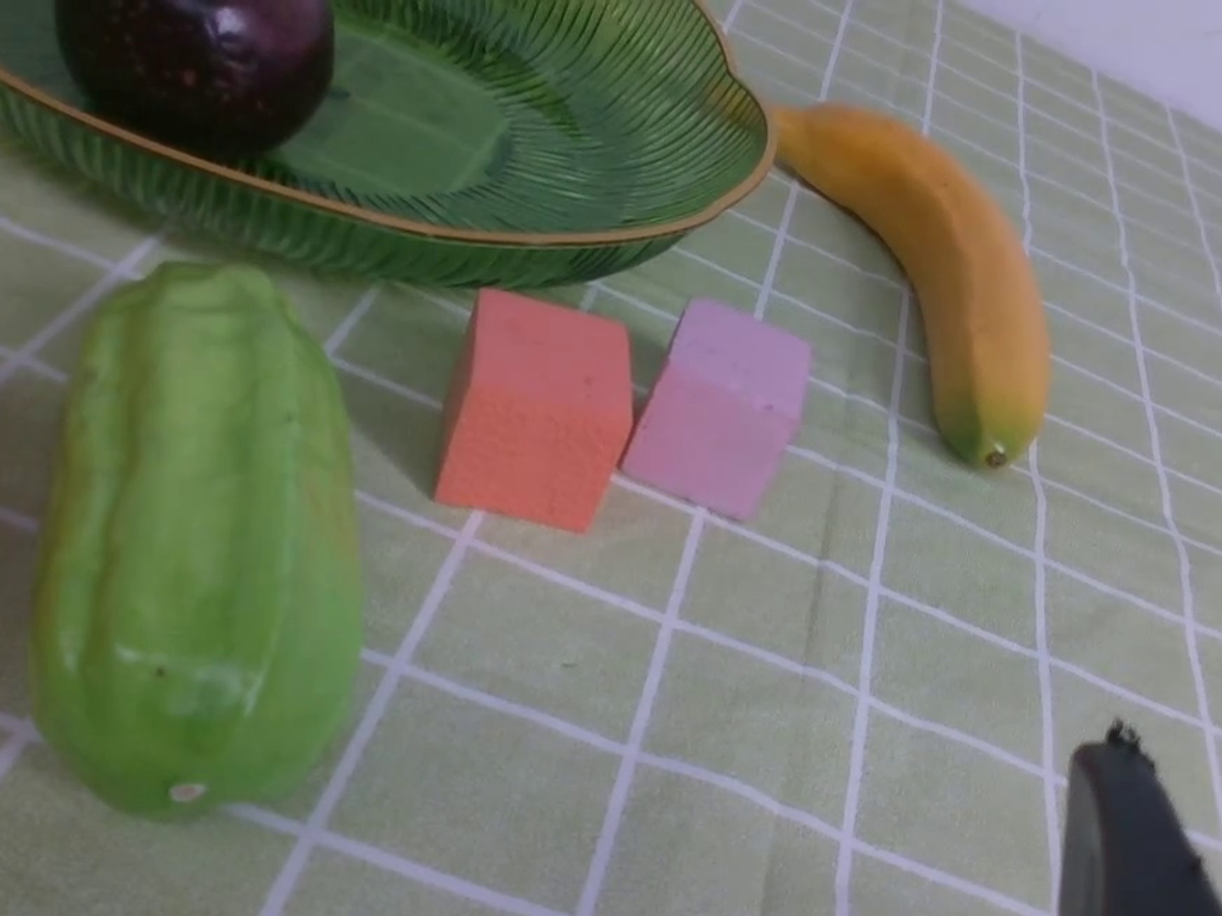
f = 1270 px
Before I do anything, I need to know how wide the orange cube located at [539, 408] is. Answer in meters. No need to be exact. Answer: 0.04
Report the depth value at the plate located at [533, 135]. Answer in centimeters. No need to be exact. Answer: 41
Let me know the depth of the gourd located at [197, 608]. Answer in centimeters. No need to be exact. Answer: 19
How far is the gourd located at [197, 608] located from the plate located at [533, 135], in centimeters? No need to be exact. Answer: 26
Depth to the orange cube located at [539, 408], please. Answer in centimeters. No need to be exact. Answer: 27
